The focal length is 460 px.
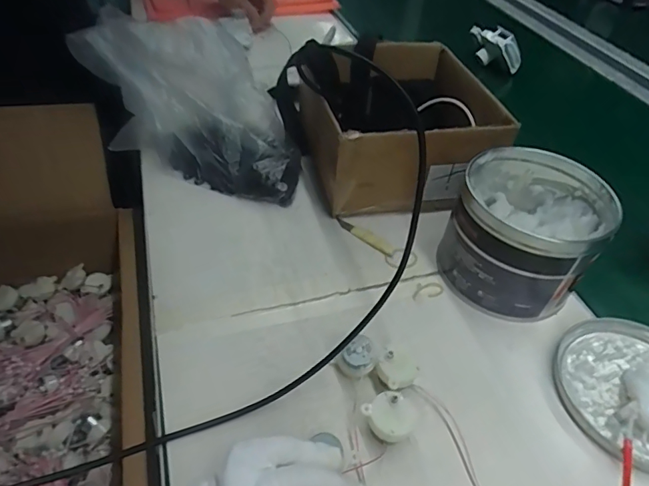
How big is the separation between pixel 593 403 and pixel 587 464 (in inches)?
2.21

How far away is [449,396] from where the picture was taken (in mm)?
360

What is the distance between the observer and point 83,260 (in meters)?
0.622

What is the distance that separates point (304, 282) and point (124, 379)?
26.2cm

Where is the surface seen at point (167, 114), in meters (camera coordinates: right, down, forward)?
(-0.172, -0.141, 0.507)

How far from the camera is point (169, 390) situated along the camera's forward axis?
1.138ft

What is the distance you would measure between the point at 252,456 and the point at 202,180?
324 mm

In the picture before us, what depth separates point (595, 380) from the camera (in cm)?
38.1

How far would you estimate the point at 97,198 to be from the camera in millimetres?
589

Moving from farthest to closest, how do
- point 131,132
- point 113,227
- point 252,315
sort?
point 113,227
point 131,132
point 252,315

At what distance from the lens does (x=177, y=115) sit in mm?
500

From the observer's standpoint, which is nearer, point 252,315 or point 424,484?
point 424,484

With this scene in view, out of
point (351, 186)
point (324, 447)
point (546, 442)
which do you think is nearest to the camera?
point (324, 447)

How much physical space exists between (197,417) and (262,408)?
0.046 metres

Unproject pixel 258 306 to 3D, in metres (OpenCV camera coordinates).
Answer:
(-0.059, 0.056, 0.408)

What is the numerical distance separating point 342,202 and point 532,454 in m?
0.277

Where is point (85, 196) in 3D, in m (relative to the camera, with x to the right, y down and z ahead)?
(-0.302, -0.059, 0.584)

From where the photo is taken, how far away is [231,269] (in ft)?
1.457

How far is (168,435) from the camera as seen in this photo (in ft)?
1.056

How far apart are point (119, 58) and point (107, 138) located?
0.303 ft

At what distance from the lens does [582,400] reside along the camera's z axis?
0.367 meters

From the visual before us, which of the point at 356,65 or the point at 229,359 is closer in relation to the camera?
the point at 229,359

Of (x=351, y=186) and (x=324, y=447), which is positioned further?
(x=351, y=186)
